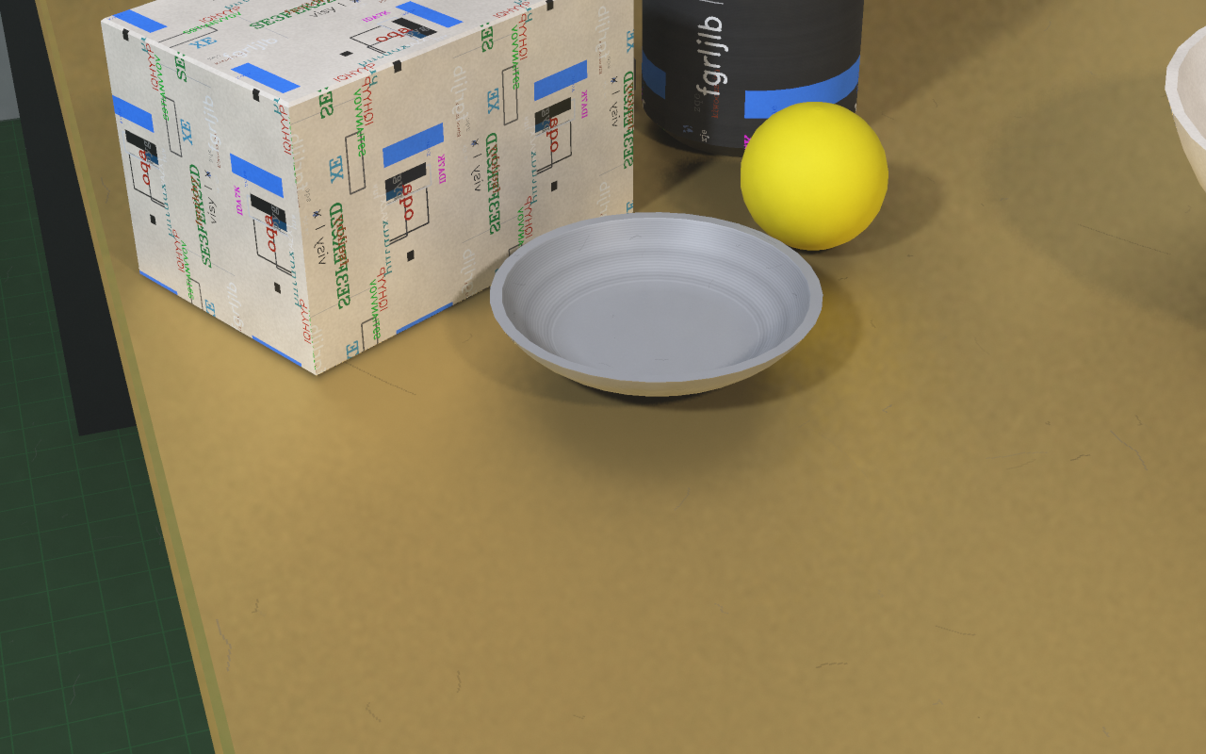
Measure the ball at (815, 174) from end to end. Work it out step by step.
True size ≈ 3.9 cm
Edge pixels: (762, 228), (866, 124)
Size in the image = sqrt((866 - 762)^2 + (228 - 124)^2) = 147 px
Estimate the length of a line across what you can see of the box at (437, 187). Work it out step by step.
True size ≈ 13.7 cm
Edge pixels: (126, 187), (632, 187)
Size in the image = 632 - 126 = 506 px
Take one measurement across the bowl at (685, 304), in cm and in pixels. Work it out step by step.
True size ≈ 8.1 cm
Edge pixels: (490, 304), (822, 304)
Size in the image = 822 - 490 = 332 px
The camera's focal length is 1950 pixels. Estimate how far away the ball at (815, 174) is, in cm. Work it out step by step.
Depth = focal length * true size / size in the image = 1950 * 3.9 / 147 = 51.7 cm
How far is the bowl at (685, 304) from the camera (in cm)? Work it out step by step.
Depth = focal length * true size / size in the image = 1950 * 8.1 / 332 = 47.6 cm
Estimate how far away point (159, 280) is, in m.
0.518
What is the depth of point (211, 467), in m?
0.451
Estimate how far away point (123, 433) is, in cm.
183.1
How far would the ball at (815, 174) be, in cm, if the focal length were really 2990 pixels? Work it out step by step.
Depth = focal length * true size / size in the image = 2990 * 3.9 / 147 = 79.3 cm
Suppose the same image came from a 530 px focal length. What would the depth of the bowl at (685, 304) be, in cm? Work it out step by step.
Depth = focal length * true size / size in the image = 530 * 8.1 / 332 = 12.9 cm
